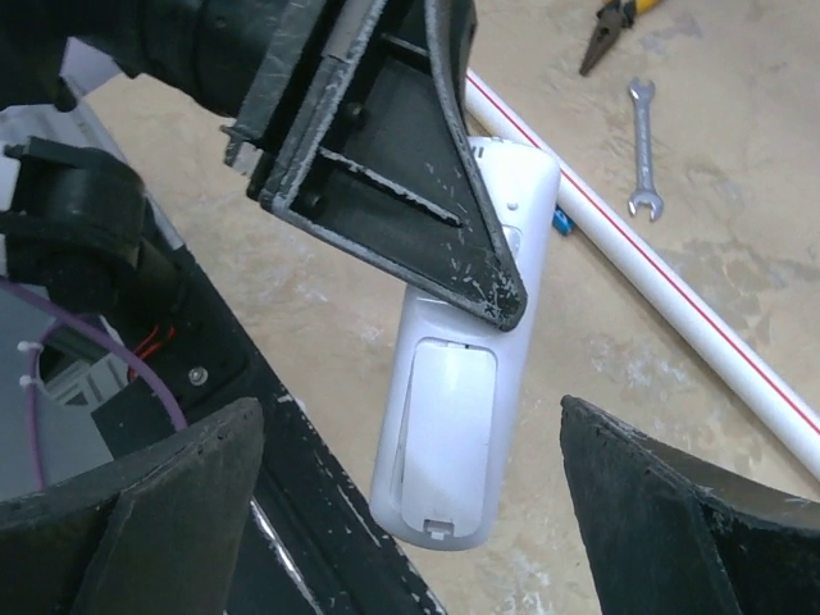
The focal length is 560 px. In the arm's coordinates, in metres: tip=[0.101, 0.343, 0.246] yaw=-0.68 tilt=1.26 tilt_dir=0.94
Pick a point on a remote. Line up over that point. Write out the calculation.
Remote: pixel (454, 424)
Going straight down, the gripper lands at: (427, 443)
Offset right in the image ≈ 0.009 m
Offset up in the image ≈ 0.005 m
Image right, in the arm's axes = (cos(yaw), sin(yaw)) = (cos(-0.68), sin(-0.68)) = (0.778, -0.629)
Image up, in the arm's axes = (-sin(yaw), cos(yaw)) = (0.629, 0.778)
Move = offset right · image right + offset up · image up = 0.009 · (0.778, -0.629) + 0.005 · (0.629, 0.778) = (0.010, -0.002) m
Target = tip + move = (0.101, 0.343) + (0.010, -0.002) = (0.111, 0.341) m
Distance to move = √(0.010² + (-0.002)²) = 0.010 m
Lined up to begin with (within 0.02 m)? 0.010 < 0.02, so yes
